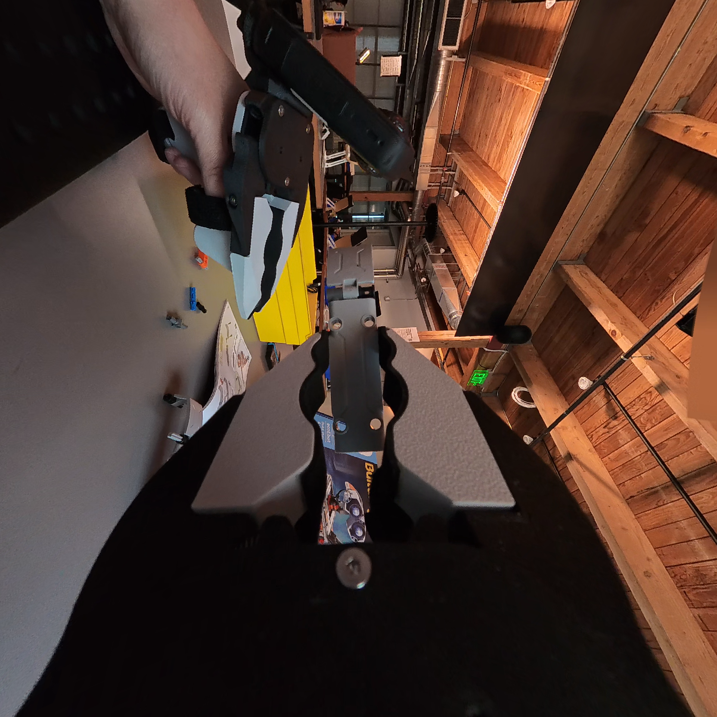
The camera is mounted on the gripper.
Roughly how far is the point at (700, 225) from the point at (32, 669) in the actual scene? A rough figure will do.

348 centimeters.

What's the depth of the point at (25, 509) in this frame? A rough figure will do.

14 centimeters.

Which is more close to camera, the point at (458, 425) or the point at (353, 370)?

The point at (458, 425).

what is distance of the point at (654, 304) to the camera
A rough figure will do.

251 centimeters.

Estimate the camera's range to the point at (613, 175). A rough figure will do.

259 centimeters.

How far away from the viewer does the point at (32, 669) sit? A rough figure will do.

15 centimeters.

